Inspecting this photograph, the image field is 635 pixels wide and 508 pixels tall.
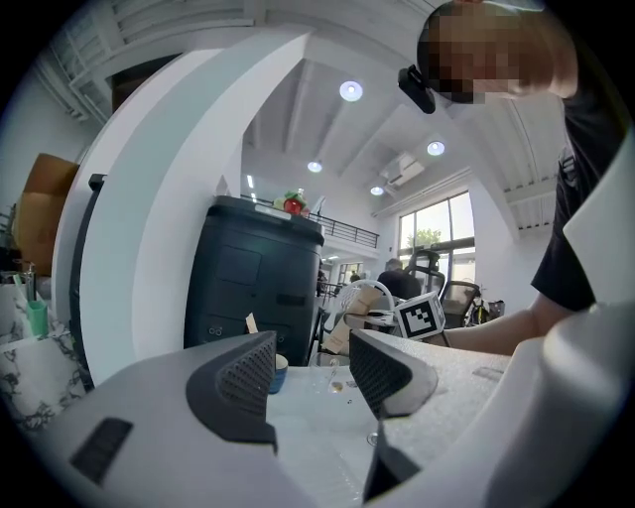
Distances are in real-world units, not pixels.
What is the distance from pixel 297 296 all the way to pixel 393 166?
6019mm

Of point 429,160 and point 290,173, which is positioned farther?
point 290,173

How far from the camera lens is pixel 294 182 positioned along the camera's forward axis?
19.491ft

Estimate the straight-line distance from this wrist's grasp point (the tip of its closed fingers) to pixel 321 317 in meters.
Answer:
0.804

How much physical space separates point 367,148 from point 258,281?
6026 mm

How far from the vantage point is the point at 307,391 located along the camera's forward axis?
1.142ft

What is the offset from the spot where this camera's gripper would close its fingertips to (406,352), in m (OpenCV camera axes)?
(0.031, -0.011, -0.058)

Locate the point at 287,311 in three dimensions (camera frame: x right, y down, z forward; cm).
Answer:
(-11.3, 22.0, 55.9)

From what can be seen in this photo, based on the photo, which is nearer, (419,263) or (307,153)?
(419,263)

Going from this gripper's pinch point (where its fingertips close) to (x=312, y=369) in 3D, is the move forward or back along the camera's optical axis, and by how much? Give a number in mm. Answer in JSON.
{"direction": "forward", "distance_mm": 274}

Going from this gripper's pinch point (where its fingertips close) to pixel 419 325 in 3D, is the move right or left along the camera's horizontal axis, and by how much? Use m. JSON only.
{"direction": "right", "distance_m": 0.167}

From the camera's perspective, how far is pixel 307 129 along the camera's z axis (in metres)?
4.364

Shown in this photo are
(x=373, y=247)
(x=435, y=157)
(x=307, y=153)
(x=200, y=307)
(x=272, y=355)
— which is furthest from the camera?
(x=373, y=247)

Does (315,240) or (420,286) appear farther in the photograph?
(420,286)

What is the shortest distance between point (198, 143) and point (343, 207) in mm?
6765

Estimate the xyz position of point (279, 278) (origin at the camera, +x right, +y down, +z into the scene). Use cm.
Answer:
(-14.0, 8.9, 55.6)

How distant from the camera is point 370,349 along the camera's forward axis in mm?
69

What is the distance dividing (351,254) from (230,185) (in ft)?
18.978

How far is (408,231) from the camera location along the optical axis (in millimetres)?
5800

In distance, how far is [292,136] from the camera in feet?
14.999

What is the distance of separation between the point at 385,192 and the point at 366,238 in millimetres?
2327

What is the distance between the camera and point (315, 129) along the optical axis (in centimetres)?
432.5

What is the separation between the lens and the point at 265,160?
17.695 ft

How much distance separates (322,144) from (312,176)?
1.438 meters

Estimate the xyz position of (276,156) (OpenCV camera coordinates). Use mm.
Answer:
(-1637, -4070, 5402)

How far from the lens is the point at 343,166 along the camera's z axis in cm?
559.2

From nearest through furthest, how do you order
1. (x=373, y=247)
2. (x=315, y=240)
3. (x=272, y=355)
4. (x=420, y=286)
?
(x=272, y=355) → (x=315, y=240) → (x=420, y=286) → (x=373, y=247)
